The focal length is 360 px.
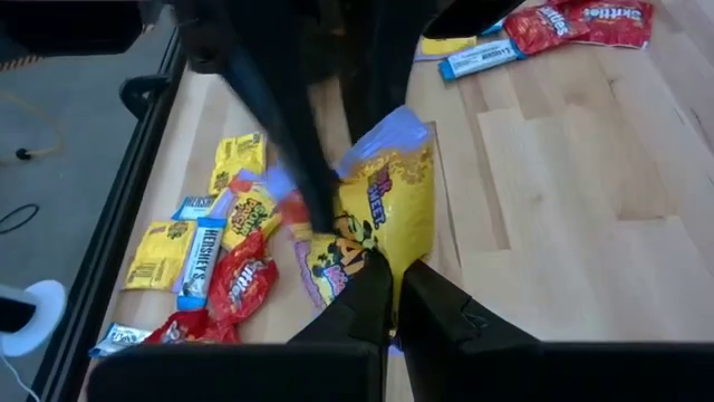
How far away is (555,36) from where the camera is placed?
1.305ft

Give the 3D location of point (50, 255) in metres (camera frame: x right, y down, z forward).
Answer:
(-1.394, 0.228, 1.611)

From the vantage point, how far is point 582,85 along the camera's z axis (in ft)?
1.209

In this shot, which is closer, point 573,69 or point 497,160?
point 497,160

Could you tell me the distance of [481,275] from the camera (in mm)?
301

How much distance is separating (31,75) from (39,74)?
7.1 cm

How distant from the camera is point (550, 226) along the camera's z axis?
0.307m

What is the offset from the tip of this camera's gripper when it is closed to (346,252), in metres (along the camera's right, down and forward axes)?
(-0.015, -0.003, 0.007)

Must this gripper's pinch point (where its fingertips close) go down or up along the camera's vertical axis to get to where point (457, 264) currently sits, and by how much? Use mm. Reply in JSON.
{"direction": "down", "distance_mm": 32}

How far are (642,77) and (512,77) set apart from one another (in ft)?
0.396

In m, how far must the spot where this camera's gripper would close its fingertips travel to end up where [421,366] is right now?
0.037

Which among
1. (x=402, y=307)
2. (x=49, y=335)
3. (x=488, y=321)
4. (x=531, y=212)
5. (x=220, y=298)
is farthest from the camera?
(x=49, y=335)

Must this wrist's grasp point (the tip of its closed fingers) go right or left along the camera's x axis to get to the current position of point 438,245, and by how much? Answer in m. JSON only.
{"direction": "right", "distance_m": 0.060}

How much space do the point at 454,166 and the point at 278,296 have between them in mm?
210

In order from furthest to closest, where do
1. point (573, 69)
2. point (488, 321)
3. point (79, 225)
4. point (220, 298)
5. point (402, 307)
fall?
1. point (79, 225)
2. point (573, 69)
3. point (220, 298)
4. point (402, 307)
5. point (488, 321)

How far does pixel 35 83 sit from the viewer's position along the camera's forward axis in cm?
242.3

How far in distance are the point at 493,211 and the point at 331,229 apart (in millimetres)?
244

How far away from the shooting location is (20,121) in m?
2.226

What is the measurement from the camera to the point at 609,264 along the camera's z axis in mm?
281

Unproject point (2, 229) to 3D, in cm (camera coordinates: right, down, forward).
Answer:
(-177.1, 12.4, 177.5)

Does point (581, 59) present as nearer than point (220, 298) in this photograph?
No

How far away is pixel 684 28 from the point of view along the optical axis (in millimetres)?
373

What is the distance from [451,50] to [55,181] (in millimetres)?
2218

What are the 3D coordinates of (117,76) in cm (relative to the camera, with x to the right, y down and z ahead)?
(-150.3, -79.3, 221.7)

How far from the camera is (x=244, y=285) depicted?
332 millimetres

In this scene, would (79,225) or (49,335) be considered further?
(79,225)

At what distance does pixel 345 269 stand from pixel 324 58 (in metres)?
0.371
